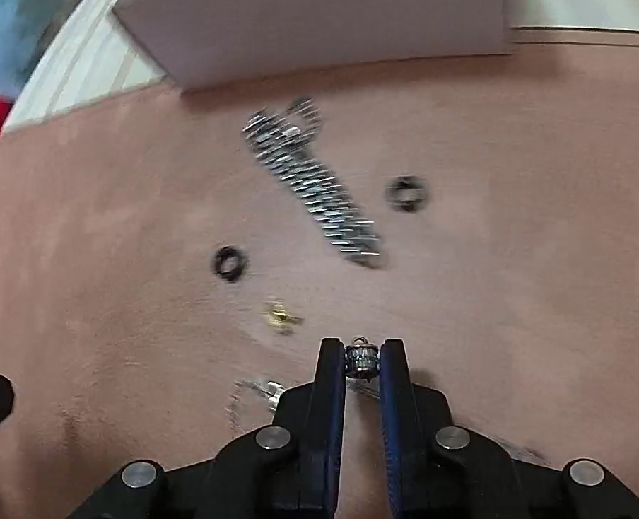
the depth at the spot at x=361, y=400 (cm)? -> approx. 14 cm
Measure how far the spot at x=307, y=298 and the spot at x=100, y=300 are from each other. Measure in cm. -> approx. 11 cm
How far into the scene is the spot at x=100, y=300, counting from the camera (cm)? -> approx. 20 cm
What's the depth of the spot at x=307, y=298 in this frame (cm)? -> approx. 16 cm
